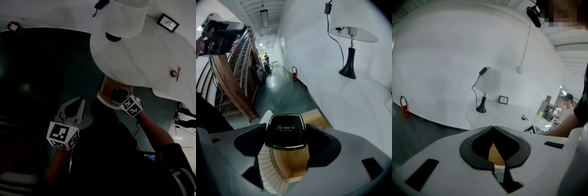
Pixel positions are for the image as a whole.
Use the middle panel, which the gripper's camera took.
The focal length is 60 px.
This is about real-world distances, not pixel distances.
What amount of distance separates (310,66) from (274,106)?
1075 mm

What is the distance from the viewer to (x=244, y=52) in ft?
3.06

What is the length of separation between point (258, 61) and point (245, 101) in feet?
6.91

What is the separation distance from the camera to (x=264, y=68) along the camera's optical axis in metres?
2.48

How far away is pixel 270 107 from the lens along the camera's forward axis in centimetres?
110.7

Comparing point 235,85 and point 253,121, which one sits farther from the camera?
point 253,121

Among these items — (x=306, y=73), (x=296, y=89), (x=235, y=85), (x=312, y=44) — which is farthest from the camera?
(x=296, y=89)

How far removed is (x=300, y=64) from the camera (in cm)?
137.0

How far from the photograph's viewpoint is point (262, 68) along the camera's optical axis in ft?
7.02

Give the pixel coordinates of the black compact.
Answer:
(285, 131)

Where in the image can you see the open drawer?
(291, 162)

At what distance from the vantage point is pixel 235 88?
0.49 meters

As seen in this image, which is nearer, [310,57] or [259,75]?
[310,57]

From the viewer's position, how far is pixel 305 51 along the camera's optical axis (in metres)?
0.97

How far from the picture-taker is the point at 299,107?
1.09 meters

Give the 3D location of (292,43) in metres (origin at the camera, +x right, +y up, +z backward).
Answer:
(0.017, 1.557, -1.285)

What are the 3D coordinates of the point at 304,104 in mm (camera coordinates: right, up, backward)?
(209, -125, -1147)

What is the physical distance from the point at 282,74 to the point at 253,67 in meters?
1.26

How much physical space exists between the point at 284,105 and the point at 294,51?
151.5cm
